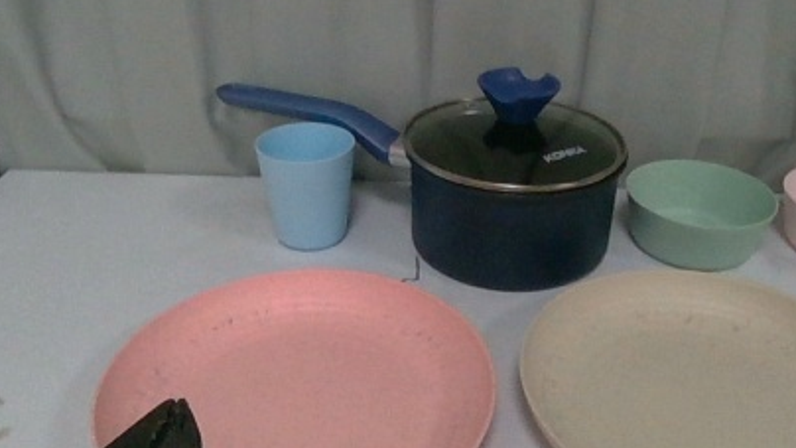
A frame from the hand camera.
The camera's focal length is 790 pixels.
Are my finger tips less than 8 inches off from the beige plate @ <690, 389>?
=> No
Give the distance from the end effector fingertips to the pink plate @ <339, 389>. (in inches) Number only.
=> 15.5
